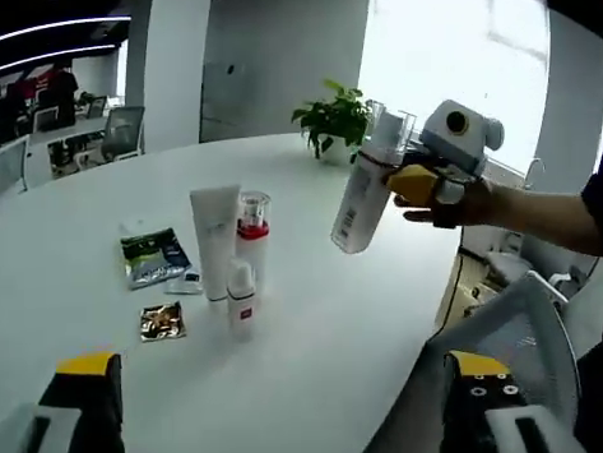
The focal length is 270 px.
Query: How far does the camera sit from the point at (218, 84)?
Result: About 10.8 feet.
Query: What depth does the camera see the point at (282, 36) at?
Result: Approximately 8.3 feet.
Query: Relative to the camera, is the point at (362, 74) farther off than the point at (154, 306)?
Result: Yes.
Query: How far is the point at (144, 124) from where the picture was taken?
Result: 7.7 feet, roughly.
Query: Given the point at (101, 63) and the point at (276, 129), return the one farther from the camera.
Result: The point at (101, 63), by depth.
